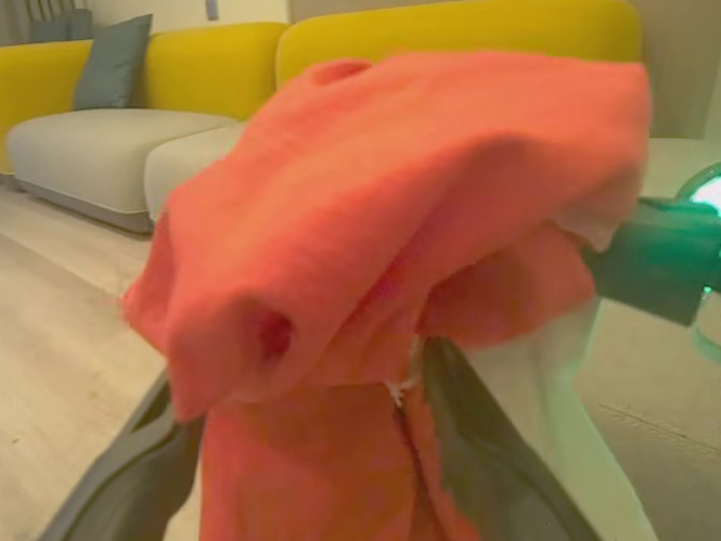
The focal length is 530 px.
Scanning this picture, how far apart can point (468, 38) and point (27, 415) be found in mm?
1432

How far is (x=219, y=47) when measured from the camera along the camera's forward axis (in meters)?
2.175

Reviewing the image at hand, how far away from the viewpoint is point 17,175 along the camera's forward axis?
2437 mm

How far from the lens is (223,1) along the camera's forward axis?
2.591m

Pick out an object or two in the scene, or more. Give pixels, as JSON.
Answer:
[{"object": "clothing", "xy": [403, 200]}]

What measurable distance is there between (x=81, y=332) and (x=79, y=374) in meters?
0.207

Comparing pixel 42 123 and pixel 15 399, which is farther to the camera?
pixel 42 123

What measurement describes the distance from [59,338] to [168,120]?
40.99 inches

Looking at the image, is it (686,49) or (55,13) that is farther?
(55,13)

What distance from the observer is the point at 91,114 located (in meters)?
2.308

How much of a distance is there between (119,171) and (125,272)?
1.282ft

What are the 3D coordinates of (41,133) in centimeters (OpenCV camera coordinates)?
(-135.8, -58.3, 217.9)

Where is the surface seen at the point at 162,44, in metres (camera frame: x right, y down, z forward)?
(-0.922, -1.044, 2.421)

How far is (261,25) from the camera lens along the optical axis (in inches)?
82.63

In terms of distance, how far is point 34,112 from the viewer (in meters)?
2.569

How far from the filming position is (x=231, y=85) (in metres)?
2.179

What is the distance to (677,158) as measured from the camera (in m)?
1.094

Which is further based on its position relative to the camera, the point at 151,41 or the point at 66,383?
the point at 151,41
